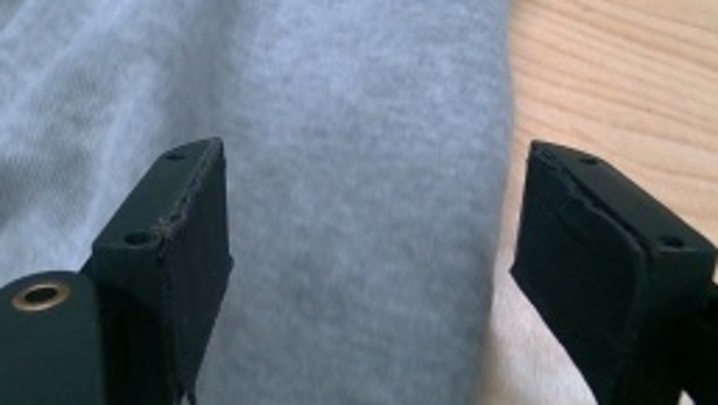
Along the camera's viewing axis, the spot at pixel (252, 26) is 0.150m out.
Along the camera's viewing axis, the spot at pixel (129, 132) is 0.110m out.
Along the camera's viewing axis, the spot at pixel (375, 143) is 0.130m out.
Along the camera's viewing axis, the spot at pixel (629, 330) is 0.073m out.
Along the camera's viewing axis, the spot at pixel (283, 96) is 0.139m out.
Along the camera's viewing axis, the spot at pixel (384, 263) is 0.121m out.
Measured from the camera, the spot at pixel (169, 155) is 0.089m away.
